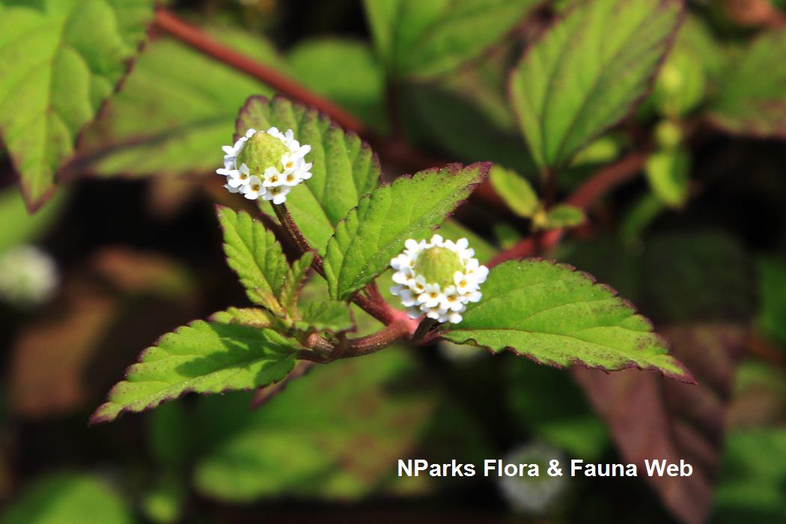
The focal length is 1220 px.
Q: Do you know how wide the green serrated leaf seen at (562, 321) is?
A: 1.1 cm
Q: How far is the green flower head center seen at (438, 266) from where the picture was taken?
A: 12.1 cm
